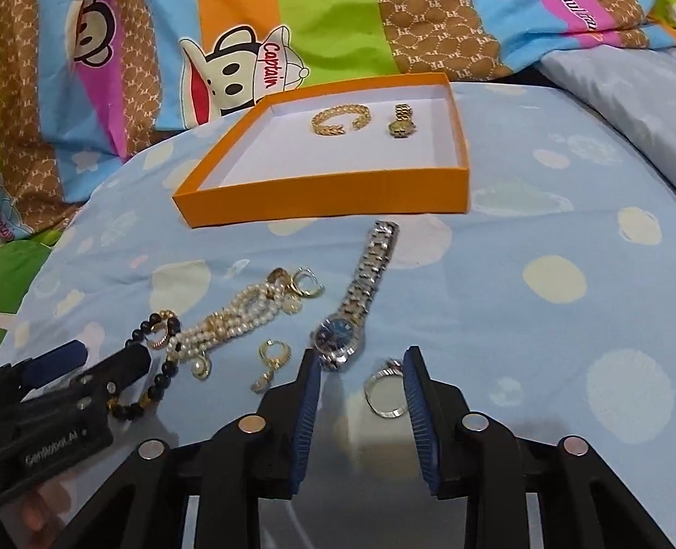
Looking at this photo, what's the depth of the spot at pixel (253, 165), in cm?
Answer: 29.5 centimetres
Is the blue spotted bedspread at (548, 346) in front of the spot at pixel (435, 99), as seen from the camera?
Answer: yes
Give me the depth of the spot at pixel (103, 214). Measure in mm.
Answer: 336 millimetres
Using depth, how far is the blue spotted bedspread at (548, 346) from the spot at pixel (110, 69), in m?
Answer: 0.808 metres
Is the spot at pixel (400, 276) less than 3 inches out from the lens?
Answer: no
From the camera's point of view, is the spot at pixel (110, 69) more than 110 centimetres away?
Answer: no
